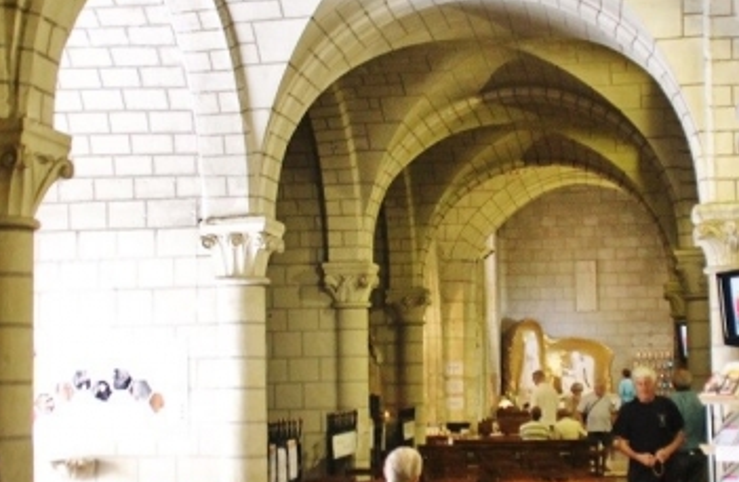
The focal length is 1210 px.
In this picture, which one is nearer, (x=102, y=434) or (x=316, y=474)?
(x=102, y=434)

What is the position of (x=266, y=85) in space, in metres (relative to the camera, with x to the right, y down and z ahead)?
(-0.85, -1.29, 10.17)

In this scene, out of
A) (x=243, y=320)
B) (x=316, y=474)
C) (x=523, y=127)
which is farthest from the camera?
(x=523, y=127)

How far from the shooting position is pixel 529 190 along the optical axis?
23.0 m

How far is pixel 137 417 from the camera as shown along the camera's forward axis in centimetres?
1061

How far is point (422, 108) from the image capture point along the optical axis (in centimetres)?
1428

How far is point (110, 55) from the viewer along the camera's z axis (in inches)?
405

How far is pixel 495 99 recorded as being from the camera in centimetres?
1519

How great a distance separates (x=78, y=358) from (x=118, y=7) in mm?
3126

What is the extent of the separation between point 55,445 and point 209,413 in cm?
141

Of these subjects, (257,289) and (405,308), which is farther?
(405,308)

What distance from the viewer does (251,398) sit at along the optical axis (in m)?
10.4

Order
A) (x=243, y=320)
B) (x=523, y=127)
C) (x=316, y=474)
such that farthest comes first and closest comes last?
(x=523, y=127)
(x=316, y=474)
(x=243, y=320)

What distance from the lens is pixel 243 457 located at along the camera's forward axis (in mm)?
10313

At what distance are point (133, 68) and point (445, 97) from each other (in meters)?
4.98

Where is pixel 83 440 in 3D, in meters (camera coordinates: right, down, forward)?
(-2.49, 1.75, 10.63)

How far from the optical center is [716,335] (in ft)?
33.8

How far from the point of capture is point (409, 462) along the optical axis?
6.09m

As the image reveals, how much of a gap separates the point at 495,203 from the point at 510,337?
5.49 metres

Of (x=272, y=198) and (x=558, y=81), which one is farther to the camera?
(x=558, y=81)

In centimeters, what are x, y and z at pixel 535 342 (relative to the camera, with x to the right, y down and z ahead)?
(378, 229, 2711)

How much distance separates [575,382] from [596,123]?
10.7 meters

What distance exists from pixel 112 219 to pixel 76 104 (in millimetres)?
1054
